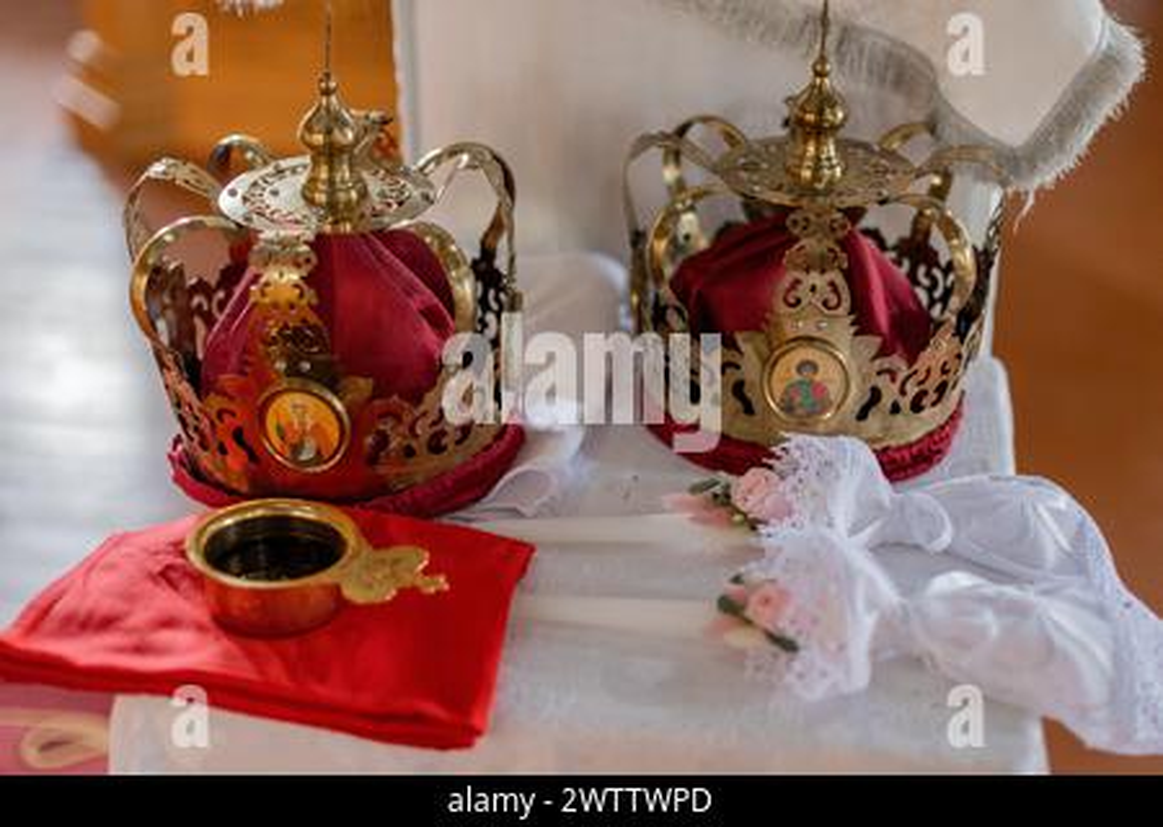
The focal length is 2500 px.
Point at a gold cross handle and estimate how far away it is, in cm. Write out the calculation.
Position in the image: (388, 575)
Edges: (342, 580), (445, 577)
Span in pixels = sqrt((445 - 342)^2 + (580 - 577)^2) = 103 px
Actual span: about 5.5 cm
Depth = focal length * actual span / span in pixels = 2500 * 5.5 / 103 = 133.5 cm
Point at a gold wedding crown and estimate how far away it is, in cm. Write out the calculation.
Position in the image: (285, 321)
Edges: (301, 492), (326, 63)
Span in pixels = sqrt((326 - 301)^2 + (492 - 63)^2) = 430 px
Actual span: about 24.3 cm
Depth = focal length * actual span / span in pixels = 2500 * 24.3 / 430 = 141.3 cm
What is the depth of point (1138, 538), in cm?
180.7
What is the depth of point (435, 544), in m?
1.37
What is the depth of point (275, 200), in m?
1.41
